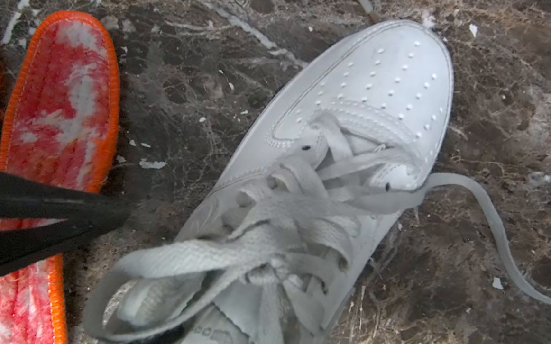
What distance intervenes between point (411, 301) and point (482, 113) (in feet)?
0.41

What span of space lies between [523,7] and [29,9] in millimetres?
349

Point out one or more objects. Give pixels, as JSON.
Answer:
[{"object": "lace", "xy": [272, 339]}]

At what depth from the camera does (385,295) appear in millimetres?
195

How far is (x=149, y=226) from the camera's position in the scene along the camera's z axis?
209mm

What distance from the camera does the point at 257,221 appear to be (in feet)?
0.33

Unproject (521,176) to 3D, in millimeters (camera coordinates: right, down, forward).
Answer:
(158, 3, 206)

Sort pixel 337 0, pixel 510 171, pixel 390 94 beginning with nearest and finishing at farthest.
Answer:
pixel 390 94
pixel 510 171
pixel 337 0

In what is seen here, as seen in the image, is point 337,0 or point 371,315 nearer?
point 371,315

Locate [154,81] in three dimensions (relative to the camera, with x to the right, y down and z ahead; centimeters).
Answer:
(-8.5, -5.8, 22.9)

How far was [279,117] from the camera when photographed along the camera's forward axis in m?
0.17

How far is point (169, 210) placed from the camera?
0.21 m

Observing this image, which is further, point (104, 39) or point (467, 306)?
point (104, 39)

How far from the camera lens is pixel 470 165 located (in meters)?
0.21

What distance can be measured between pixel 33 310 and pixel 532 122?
33.3cm

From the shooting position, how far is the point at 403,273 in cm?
19.7

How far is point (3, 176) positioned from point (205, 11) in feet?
0.57

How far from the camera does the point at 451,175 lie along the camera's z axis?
0.682ft
